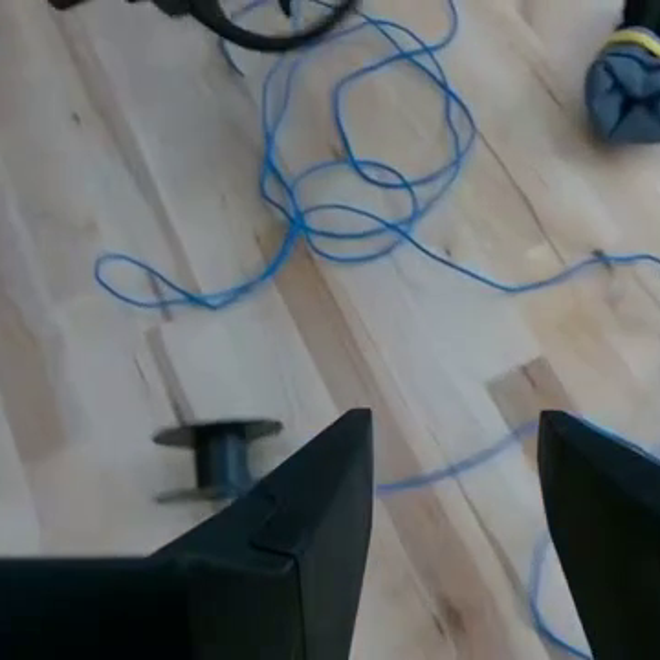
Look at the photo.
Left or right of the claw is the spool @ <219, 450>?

left

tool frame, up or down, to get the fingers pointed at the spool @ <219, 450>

down

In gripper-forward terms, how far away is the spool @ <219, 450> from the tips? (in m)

0.159

